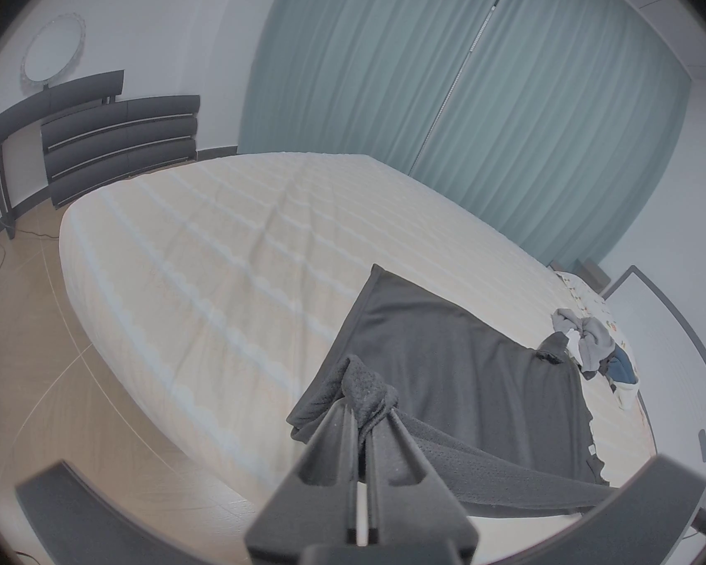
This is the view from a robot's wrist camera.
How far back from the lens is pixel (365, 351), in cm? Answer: 23 cm
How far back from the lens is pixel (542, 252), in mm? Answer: 1335 mm
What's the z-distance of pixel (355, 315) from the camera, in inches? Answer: 11 in
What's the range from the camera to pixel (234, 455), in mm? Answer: 128 mm
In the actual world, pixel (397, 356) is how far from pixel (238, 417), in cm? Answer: 18 cm
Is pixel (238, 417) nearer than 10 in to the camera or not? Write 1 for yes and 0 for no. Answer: 1
